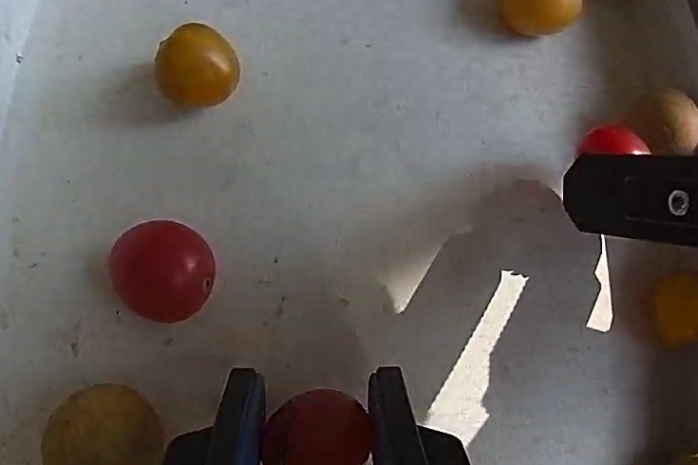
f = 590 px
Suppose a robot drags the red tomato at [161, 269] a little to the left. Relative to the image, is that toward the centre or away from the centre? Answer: Away from the centre.
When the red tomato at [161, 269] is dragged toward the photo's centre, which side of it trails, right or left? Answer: Left.
